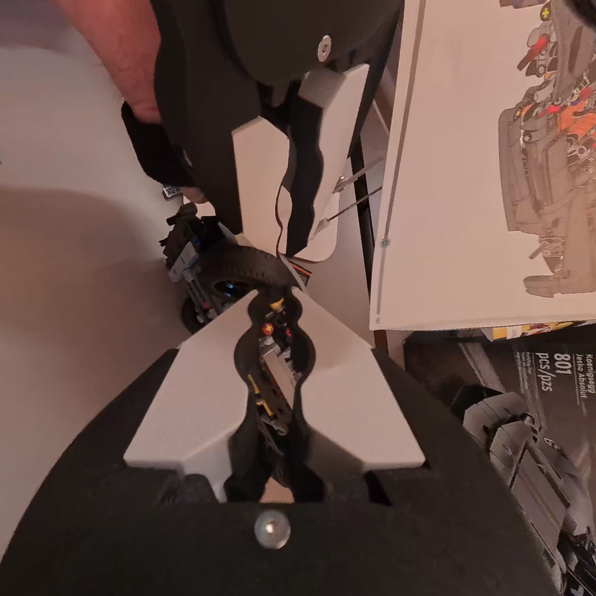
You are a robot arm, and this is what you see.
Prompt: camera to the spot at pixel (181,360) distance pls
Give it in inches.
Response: 3.4in or so.

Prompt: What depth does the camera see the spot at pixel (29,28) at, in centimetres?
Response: The depth is 23.0cm.

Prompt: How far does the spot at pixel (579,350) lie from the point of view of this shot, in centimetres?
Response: Depth: 25.1cm.

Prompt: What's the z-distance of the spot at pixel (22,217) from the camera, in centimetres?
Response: Somewhere near 21.1cm.

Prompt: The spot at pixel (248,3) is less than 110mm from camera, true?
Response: yes

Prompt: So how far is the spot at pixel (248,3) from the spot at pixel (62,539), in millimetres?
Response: It comes to 111mm.

